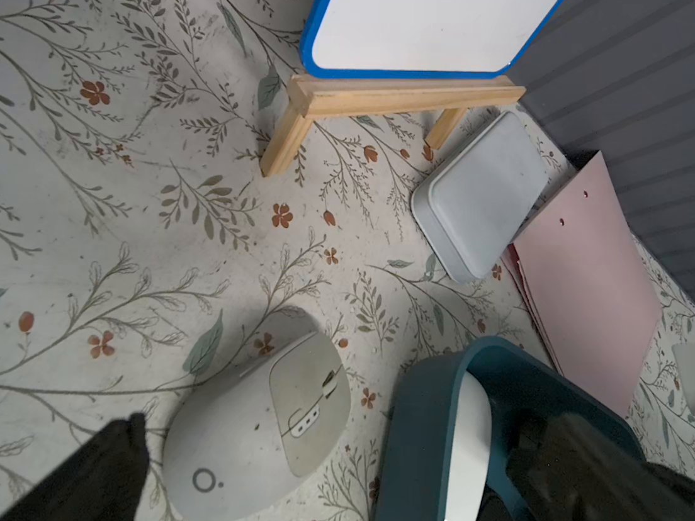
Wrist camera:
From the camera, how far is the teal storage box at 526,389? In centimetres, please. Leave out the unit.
33.2

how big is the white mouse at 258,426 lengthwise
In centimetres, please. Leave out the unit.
10.3

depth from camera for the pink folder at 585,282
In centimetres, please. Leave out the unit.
48.4

